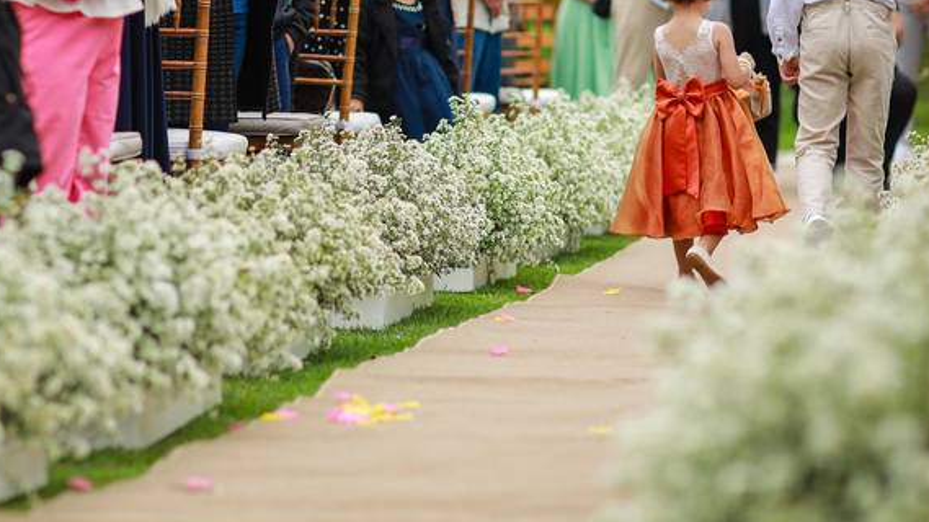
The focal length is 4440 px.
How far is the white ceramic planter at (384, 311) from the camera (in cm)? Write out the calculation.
Endpoints: (334, 324), (434, 299)
True span ≈ 35.3 cm
Span in pixels = √((434 - 334)² + (324 - 299)²) = 103 px
Distance = focal length × true span / span in pixels = 4440 × 35.3 / 103 = 1521.7 cm
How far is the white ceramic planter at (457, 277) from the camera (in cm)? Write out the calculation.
Endpoints: (433, 285), (488, 275)
True span ≈ 22.5 cm
Span in pixels = √((488 - 433)² + (285 - 275)²) = 56 px
Distance = focal length × true span / span in pixels = 4440 × 22.5 / 56 = 1783.9 cm
